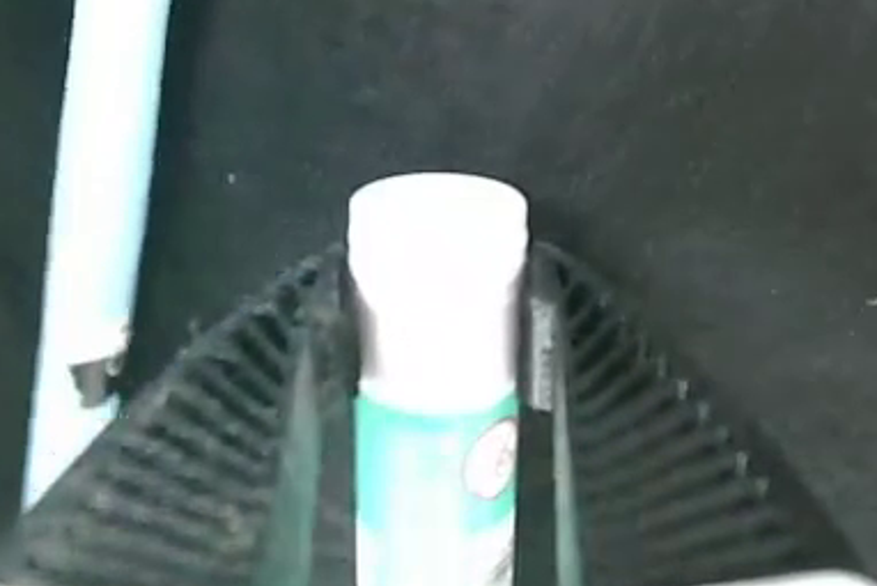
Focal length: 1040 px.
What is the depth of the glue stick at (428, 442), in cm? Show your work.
Actual size: about 1.9 cm
Opposite edges: (356, 442), (515, 442)
Size in the image = 515 - 356 = 159 px
Distance from the camera = focal length * actual size / size in the image = 1040 * 1.9 / 159 = 12.4 cm
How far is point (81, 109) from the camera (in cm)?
13.0
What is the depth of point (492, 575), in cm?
13.5
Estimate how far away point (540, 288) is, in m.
0.125
